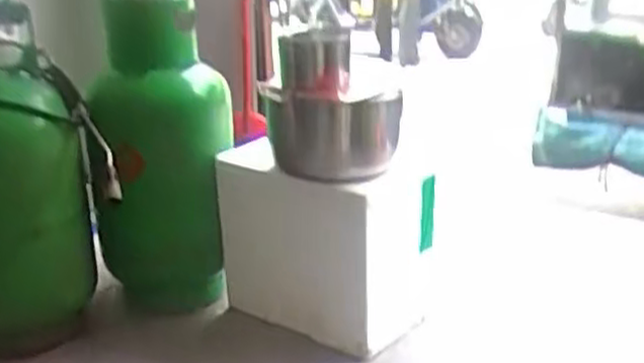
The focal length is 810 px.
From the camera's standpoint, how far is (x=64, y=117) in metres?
1.599

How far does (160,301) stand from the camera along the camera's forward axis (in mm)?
1835

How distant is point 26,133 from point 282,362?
0.704m

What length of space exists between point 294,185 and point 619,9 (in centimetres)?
163.8

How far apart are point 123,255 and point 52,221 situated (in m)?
0.232

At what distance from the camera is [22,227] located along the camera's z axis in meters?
1.583

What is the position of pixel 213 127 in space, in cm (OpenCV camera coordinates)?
(-24.5, -12.2, 181.8)

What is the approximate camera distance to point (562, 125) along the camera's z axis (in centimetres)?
269.7

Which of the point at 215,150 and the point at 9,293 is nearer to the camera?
the point at 9,293

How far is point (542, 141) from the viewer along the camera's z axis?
2.747m

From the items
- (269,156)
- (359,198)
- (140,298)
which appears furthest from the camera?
(140,298)

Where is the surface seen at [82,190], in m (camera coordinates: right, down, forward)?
(-0.524, 0.019, 1.754)

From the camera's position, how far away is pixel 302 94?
1.558 m

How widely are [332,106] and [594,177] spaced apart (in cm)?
156.8

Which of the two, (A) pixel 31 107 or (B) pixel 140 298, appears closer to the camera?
(A) pixel 31 107

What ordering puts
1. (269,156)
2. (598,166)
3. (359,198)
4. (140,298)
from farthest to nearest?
1. (598,166)
2. (140,298)
3. (269,156)
4. (359,198)

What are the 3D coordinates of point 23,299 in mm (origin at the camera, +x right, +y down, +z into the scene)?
(-604, 239, 1617)

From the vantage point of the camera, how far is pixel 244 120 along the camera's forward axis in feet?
8.866

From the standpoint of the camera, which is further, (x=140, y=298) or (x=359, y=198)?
(x=140, y=298)

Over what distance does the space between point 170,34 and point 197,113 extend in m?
0.201

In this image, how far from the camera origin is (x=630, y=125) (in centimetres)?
254.9

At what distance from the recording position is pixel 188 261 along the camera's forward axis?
5.879 feet

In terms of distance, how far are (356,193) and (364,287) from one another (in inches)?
10.16
